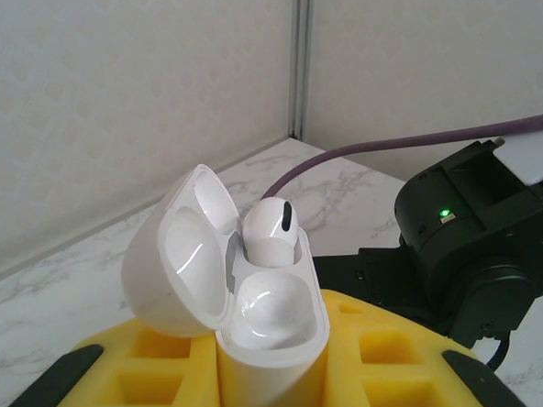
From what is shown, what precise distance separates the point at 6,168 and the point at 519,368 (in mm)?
690

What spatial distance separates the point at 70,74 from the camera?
49.6 cm

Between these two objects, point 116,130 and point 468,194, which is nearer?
point 468,194

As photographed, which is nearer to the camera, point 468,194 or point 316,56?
point 468,194

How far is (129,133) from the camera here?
1.990 feet

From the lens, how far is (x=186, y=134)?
701 millimetres

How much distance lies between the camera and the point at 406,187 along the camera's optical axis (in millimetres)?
216

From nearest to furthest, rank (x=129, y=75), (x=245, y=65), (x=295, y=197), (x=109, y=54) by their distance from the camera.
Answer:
(x=109, y=54) → (x=129, y=75) → (x=295, y=197) → (x=245, y=65)

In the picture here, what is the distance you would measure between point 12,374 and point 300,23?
79.6 cm

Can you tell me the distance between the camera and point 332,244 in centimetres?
57.8

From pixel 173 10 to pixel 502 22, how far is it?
53.0 cm

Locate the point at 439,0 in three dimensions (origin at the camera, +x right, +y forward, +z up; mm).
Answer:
(291, 616, 352)

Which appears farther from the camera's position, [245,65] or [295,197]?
[245,65]

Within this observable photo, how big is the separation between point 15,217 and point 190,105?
34.3 centimetres

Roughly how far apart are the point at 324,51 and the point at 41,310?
2.398 feet

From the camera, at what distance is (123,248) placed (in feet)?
1.844

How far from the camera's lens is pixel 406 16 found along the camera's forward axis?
662mm

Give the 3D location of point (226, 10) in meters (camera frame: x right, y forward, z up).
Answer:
(-0.083, 0.651, 0.354)

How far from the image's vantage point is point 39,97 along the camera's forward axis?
1.570 ft

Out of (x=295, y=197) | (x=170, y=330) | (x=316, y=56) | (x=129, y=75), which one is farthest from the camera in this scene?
(x=316, y=56)

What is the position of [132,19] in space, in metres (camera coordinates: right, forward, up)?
(-0.209, 0.531, 0.276)

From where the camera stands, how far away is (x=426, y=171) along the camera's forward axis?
0.215m

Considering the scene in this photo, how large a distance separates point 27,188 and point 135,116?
7.74 inches
